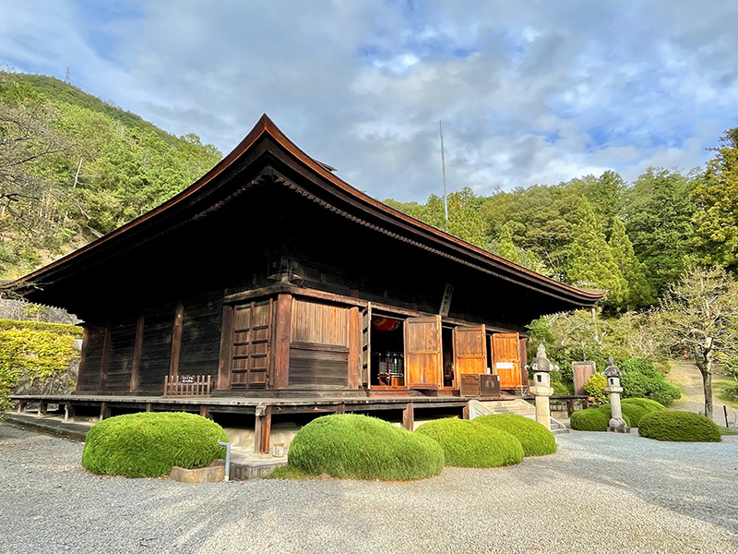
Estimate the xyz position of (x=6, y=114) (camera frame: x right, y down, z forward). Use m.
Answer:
(-6.57, -2.95, 8.55)

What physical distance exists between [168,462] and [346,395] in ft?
11.6

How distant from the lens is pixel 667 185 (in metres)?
37.3

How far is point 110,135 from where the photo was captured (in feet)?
127

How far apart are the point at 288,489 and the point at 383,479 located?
3.84 ft

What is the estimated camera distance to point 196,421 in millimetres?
5410

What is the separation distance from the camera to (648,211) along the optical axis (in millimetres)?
36156

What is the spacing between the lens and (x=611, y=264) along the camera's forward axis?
2873 cm

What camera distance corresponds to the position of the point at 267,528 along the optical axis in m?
3.51

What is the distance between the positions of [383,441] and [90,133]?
39.6 meters

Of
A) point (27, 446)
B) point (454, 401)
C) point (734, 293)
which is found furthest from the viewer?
point (734, 293)

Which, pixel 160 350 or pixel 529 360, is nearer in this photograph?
pixel 160 350

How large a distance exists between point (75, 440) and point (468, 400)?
746cm

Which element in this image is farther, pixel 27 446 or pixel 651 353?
pixel 651 353

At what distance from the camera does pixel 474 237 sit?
1216 inches

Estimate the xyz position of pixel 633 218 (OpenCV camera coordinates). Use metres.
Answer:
(20.28, -4.49, 36.19)

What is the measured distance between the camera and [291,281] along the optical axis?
304 inches

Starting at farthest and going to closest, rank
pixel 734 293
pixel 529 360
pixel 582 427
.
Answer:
pixel 529 360 → pixel 734 293 → pixel 582 427

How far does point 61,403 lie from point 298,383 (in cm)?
698

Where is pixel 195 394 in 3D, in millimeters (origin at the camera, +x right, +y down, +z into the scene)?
(-3149, 2130, 8539)

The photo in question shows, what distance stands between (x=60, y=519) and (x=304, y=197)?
423cm

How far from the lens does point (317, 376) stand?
8086mm

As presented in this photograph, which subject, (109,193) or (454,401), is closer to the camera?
(454,401)
